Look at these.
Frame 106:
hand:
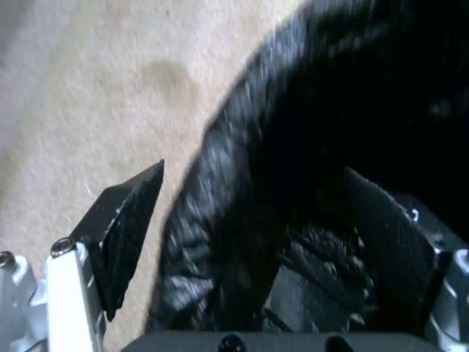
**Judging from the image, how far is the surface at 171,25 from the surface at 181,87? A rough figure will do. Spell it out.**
one hundred two millimetres

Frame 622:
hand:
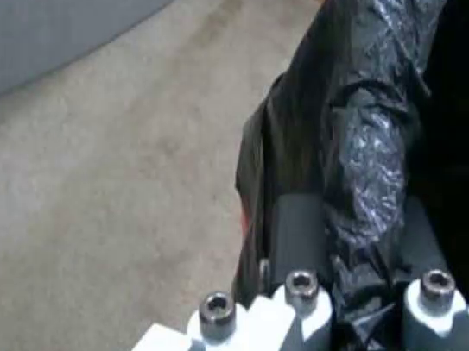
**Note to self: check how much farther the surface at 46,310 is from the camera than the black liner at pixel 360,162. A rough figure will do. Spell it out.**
four hundred sixteen millimetres

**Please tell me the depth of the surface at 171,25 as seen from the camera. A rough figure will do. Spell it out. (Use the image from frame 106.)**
four hundred thirty-five millimetres

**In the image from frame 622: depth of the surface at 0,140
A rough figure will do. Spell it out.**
six hundred thirty millimetres

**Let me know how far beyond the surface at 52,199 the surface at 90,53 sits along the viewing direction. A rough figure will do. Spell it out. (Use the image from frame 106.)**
seventy-one millimetres

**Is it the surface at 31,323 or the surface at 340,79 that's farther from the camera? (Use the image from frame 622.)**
the surface at 31,323

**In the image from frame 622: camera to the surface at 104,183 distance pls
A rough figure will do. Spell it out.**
six hundred thirty-four millimetres

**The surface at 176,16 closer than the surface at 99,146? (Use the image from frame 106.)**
no

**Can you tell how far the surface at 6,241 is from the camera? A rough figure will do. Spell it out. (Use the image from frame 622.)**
five hundred forty-seven millimetres

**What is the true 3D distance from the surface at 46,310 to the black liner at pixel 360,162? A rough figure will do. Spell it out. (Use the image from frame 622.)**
four hundred ninety-two millimetres

